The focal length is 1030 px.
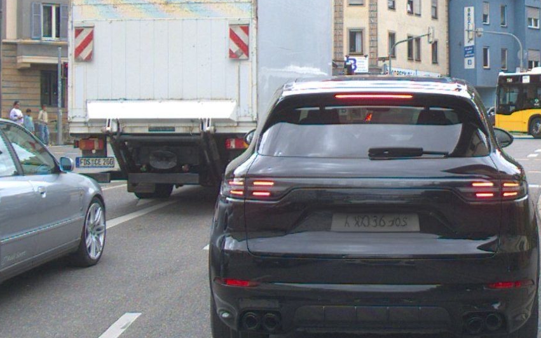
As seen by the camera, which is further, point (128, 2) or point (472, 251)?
point (128, 2)

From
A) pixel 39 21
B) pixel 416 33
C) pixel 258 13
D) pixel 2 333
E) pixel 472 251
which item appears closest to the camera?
pixel 472 251

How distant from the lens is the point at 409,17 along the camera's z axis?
72.5 metres

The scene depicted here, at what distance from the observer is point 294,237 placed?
220 inches

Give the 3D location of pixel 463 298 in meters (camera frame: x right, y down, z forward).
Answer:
(1.04, 0.67, 5.49)

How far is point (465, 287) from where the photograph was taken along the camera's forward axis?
551cm

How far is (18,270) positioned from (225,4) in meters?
6.17

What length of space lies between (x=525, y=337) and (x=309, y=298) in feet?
4.29

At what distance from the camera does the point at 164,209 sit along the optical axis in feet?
47.0

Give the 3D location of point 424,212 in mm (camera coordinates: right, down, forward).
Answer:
(823, 223, 5476)

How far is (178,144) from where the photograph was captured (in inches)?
590

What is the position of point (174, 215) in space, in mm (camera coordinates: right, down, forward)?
(-1239, 565, 13615)

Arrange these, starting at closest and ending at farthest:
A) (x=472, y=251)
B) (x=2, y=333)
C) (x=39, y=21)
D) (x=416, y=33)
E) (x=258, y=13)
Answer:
1. (x=472, y=251)
2. (x=2, y=333)
3. (x=258, y=13)
4. (x=39, y=21)
5. (x=416, y=33)

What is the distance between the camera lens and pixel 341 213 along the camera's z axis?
552 cm

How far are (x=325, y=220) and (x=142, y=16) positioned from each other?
8461mm

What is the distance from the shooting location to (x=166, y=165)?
13502 mm

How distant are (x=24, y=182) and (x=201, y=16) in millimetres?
5642

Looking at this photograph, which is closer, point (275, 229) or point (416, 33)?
point (275, 229)

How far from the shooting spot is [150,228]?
12.3 metres

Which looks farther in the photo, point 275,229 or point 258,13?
point 258,13

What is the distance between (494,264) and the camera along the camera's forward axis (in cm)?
559

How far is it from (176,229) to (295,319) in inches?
272

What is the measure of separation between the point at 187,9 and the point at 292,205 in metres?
8.02
